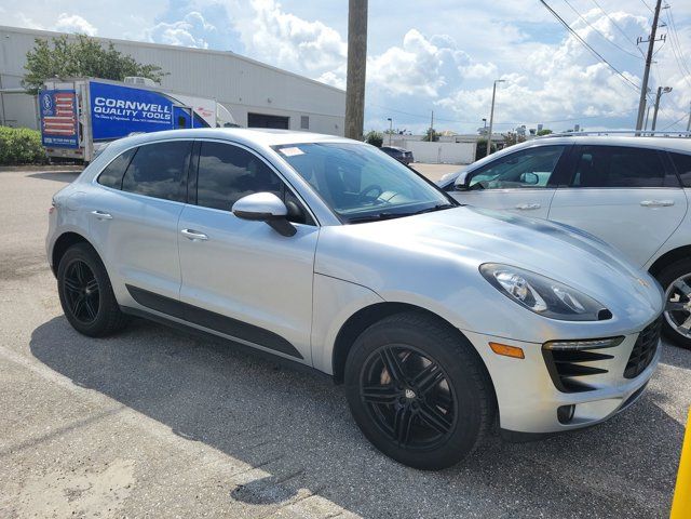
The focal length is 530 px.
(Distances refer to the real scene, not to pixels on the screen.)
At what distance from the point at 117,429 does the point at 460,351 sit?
1.98 meters

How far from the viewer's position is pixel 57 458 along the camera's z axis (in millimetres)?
2723

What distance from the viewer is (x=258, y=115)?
139 ft

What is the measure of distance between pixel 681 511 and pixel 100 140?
18.0 meters

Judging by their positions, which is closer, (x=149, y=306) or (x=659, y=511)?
(x=659, y=511)

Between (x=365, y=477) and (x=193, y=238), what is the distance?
1788 mm

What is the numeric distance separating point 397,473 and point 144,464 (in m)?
1.28

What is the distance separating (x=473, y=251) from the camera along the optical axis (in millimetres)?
2592

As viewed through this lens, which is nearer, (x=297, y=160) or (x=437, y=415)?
(x=437, y=415)

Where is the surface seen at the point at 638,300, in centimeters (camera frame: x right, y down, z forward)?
(147, 20, 266)

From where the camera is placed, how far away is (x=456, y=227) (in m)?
2.96

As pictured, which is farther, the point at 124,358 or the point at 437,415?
the point at 124,358

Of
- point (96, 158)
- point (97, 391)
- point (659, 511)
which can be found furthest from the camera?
point (96, 158)

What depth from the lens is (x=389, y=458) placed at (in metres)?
2.75

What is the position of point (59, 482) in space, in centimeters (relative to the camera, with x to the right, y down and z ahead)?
(-136, 107, 254)

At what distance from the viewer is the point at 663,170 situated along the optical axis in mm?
4504

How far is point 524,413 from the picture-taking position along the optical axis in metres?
2.33

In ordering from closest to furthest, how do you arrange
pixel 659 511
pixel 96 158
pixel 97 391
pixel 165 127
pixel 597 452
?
pixel 659 511
pixel 597 452
pixel 97 391
pixel 96 158
pixel 165 127

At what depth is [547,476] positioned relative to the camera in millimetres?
2664

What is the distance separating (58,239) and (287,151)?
2352mm

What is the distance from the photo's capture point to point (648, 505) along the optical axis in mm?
2459

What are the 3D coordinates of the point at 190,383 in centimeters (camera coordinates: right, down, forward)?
(-105, 84, 359)

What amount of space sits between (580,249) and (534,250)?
1.36 feet
